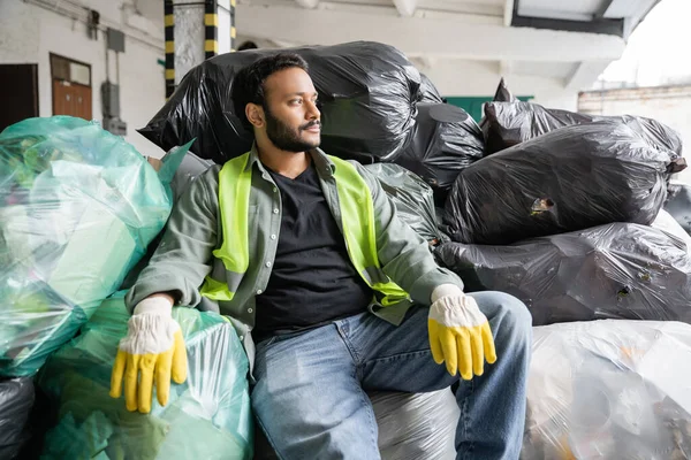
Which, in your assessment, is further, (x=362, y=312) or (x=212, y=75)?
(x=212, y=75)

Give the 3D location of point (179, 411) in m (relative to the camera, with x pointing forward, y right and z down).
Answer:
(1.08, -0.34, 0.37)

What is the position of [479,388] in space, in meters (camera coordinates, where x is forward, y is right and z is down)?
(1.22, 0.31, 0.36)

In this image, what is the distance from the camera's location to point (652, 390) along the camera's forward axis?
138 centimetres

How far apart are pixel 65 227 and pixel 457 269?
3.99 feet

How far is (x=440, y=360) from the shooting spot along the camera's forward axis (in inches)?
47.9

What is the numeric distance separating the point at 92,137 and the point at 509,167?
56.7 inches

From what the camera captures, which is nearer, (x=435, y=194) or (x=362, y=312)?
(x=362, y=312)

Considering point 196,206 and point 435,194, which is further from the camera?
point 435,194

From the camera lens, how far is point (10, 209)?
1178 millimetres

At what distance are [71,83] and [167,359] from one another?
675cm

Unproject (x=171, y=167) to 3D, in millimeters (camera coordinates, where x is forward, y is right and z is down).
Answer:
(1746, -571, -206)

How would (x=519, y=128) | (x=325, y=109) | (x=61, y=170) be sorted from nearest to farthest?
(x=61, y=170)
(x=325, y=109)
(x=519, y=128)

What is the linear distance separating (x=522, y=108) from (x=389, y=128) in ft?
2.87

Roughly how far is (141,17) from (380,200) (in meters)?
7.68

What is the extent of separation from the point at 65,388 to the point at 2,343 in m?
0.17

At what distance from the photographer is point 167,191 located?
1703 mm

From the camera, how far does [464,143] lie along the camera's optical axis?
7.95ft

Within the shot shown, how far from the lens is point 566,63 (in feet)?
28.9

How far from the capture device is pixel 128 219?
139 centimetres

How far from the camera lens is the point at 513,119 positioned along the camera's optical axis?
250cm

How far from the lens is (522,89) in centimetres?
1022

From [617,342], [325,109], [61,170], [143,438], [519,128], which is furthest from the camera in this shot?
[519,128]
